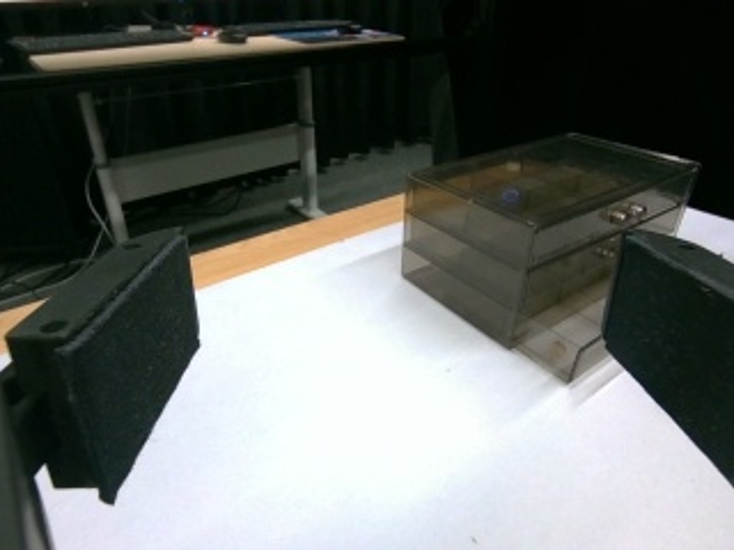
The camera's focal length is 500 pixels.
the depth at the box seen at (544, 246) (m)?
0.347 meters
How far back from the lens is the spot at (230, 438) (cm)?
30.5 centimeters
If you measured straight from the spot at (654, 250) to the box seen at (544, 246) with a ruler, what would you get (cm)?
26.7 centimeters
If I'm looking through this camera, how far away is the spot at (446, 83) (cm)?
153.1 centimeters
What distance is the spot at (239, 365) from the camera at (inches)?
14.3 inches
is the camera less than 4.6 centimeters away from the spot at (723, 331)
No
